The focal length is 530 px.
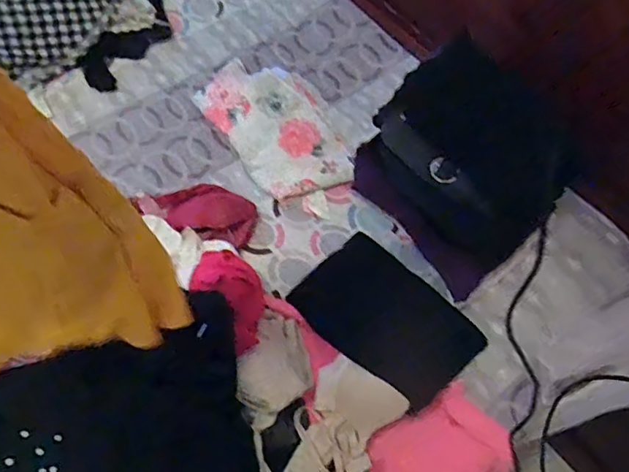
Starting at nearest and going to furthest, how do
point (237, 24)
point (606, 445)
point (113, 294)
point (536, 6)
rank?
point (113, 294), point (536, 6), point (606, 445), point (237, 24)

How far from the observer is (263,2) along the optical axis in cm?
132.3

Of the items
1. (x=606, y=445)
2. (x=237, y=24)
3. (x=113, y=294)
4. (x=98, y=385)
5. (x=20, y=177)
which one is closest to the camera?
(x=20, y=177)

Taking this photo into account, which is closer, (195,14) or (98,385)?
(98,385)

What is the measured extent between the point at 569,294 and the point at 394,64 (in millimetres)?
631

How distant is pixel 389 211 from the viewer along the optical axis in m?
1.039

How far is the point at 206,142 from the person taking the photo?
111.5cm

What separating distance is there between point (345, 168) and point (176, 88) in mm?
429

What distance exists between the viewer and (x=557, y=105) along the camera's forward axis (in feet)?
3.195

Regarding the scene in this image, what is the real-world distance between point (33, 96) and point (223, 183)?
0.446 metres

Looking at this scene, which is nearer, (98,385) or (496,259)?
(98,385)

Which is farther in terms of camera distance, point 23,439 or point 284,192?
point 284,192

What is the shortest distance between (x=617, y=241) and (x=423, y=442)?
21.10 inches

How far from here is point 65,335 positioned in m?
0.703

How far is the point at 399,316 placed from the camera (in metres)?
0.982

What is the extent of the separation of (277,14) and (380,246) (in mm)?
669

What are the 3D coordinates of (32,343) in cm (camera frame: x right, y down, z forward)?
(-37.3, 14.3, 70.0)

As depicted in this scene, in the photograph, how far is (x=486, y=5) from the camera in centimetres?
105.1

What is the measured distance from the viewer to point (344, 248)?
1006 mm

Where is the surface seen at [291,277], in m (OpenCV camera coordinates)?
(-0.042, 0.076, 0.982)

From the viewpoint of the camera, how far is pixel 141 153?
1097 millimetres

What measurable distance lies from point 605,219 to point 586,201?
0.050m

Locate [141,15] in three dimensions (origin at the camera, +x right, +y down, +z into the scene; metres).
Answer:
(-0.401, -0.510, 1.230)
